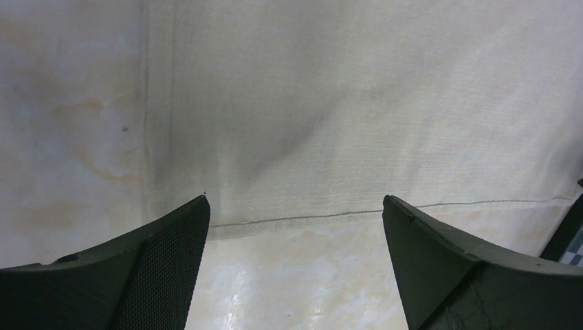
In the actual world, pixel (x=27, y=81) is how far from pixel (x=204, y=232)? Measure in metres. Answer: 0.095 metres
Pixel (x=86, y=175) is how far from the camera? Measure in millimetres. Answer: 140 millimetres
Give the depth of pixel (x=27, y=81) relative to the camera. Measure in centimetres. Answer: 11.8 centimetres
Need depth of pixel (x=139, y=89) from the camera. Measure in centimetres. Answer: 13.6 centimetres
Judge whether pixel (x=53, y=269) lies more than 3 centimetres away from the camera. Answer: yes
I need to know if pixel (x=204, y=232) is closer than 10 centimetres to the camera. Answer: no
